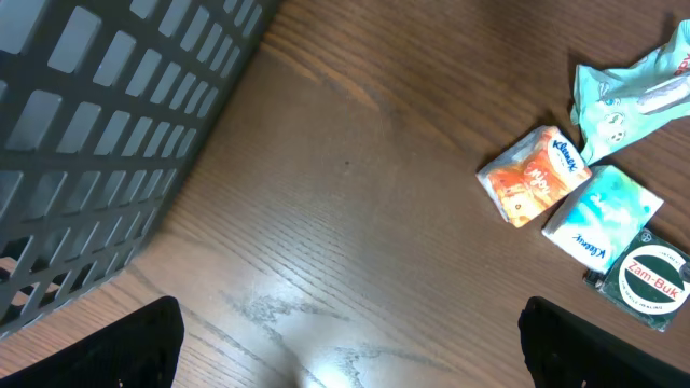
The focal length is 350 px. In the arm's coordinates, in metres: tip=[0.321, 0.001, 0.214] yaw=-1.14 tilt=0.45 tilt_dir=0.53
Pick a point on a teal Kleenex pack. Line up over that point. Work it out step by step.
Teal Kleenex pack: at (605, 213)
Spot straight below the gripper: (357, 231)
Error right in the picture ≈ 0.195 m
Error up in the picture ≈ 0.020 m
Picture right, in the arm's axes = (cos(yaw), sin(yaw)) = (cos(-1.14), sin(-1.14)) = (0.418, -0.909)
Picture up, in the arm's axes = (-sin(yaw), cos(yaw)) = (0.909, 0.418)
Move = error right * picture right + error up * picture up = 0.195 * (0.418, -0.909) + 0.020 * (0.909, 0.418) = (0.100, -0.169) m
New position = tip + move = (0.321, 0.001) + (0.100, -0.169) = (0.421, -0.168) m
Length of the move = sqrt(0.100^2 + (-0.169)^2) = 0.196 m
Already lined up (within 0.02 m)? 0.196 >= 0.02, so no
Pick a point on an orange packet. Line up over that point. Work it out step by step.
Orange packet: at (537, 171)
Spot straight below the gripper: (357, 231)
Error right in the picture ≈ 0.141 m
Error up in the picture ≈ 0.053 m
Picture right, in the arm's axes = (cos(yaw), sin(yaw)) = (cos(-1.14), sin(-1.14)) = (0.418, -0.909)
Picture up, in the arm's axes = (-sin(yaw), cos(yaw)) = (0.909, 0.418)
Move = error right * picture right + error up * picture up = 0.141 * (0.418, -0.909) + 0.053 * (0.909, 0.418) = (0.107, -0.106) m
New position = tip + move = (0.321, 0.001) + (0.107, -0.106) = (0.428, -0.105) m
Length of the move = sqrt(0.107^2 + (-0.106)^2) = 0.151 m
Already lined up (within 0.02 m)? 0.151 >= 0.02, so no
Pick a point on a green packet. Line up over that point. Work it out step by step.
Green packet: at (645, 286)
Spot straight below the gripper: (357, 231)
Error right in the picture ≈ 0.232 m
Error up in the picture ≈ -0.037 m
Picture right, in the arm's axes = (cos(yaw), sin(yaw)) = (cos(-1.14), sin(-1.14)) = (0.418, -0.909)
Picture up, in the arm's axes = (-sin(yaw), cos(yaw)) = (0.909, 0.418)
Move = error right * picture right + error up * picture up = 0.232 * (0.418, -0.909) + (-0.037) * (0.909, 0.418) = (0.063, -0.226) m
New position = tip + move = (0.321, 0.001) + (0.063, -0.226) = (0.384, -0.225) m
Length of the move = sqrt(0.063^2 + (-0.226)^2) = 0.235 m
Already lined up (within 0.02 m)? 0.235 >= 0.02, so no
